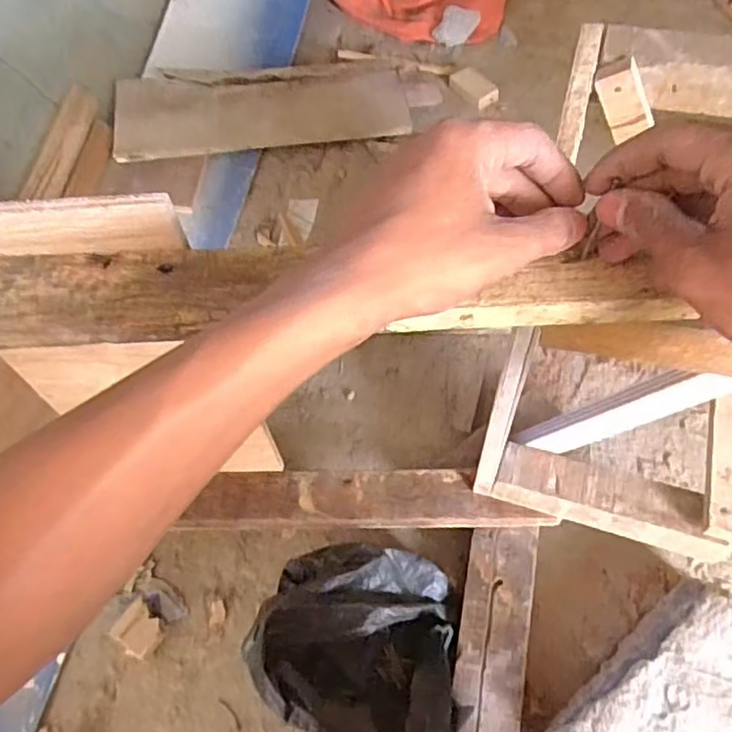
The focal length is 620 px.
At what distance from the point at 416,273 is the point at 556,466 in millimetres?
355

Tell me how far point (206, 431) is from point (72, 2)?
3.180 ft

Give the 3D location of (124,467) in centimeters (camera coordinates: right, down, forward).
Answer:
(-8.3, 3.5, 21.2)

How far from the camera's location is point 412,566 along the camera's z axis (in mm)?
561

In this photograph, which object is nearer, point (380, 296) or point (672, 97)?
point (380, 296)

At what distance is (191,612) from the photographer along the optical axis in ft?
1.94

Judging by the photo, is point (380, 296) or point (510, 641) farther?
point (510, 641)

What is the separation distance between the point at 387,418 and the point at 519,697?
300mm

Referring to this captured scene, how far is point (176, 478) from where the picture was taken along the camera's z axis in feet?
0.74

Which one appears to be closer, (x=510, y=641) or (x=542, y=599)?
(x=510, y=641)

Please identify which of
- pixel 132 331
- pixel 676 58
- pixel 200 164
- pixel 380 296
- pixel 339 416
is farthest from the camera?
pixel 200 164

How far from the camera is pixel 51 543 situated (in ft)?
0.68

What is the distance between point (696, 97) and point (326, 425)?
45.6 cm

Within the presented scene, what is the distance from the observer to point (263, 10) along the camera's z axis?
0.99 metres

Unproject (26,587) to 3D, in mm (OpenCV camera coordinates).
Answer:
(-112, 73, 204)

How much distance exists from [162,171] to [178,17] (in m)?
0.32

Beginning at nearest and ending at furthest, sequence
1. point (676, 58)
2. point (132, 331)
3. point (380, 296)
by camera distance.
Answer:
point (380, 296) < point (132, 331) < point (676, 58)

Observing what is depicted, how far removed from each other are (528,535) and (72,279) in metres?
0.44

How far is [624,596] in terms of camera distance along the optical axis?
0.58m

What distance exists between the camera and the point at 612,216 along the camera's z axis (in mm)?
290

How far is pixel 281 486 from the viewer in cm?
58.2

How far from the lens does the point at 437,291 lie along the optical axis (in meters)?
0.26

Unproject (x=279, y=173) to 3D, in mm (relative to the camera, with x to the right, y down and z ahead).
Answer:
(-124, -275, 886)
